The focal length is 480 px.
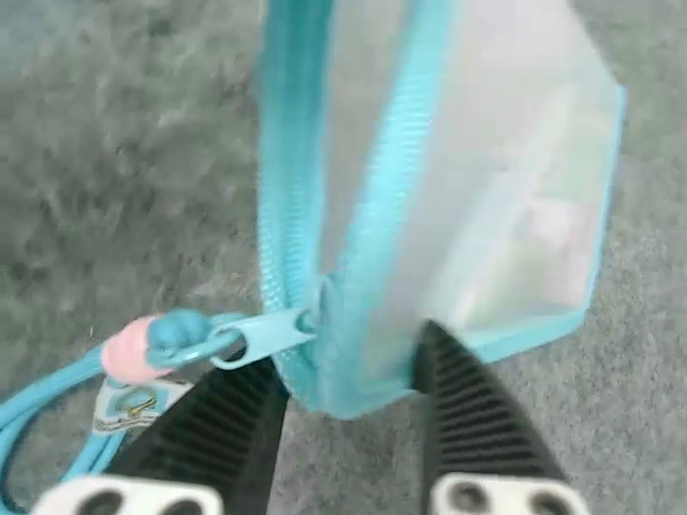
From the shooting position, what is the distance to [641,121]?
0.936 feet

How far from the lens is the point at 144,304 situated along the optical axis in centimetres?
17.6

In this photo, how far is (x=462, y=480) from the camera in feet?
0.257

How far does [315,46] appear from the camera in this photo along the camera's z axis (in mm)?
131

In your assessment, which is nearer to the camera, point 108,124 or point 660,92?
point 108,124

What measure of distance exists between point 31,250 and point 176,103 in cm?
7.1

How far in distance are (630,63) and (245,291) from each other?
0.841 ft

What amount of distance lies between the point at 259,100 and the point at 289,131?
7.2 cm

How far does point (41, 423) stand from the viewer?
0.164 m

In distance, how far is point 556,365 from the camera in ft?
0.830

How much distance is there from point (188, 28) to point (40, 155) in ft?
0.228

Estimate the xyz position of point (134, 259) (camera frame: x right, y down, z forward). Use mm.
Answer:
(-79, 0, 175)

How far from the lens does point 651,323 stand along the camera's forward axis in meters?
0.282

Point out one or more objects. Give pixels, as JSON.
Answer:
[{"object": "pink bead", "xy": [127, 348]}]

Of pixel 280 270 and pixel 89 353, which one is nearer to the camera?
pixel 280 270

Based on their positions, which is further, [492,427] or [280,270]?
[280,270]

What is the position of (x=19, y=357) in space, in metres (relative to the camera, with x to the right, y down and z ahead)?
(-0.112, 0.033, 0.162)

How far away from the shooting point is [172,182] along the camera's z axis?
0.179 m
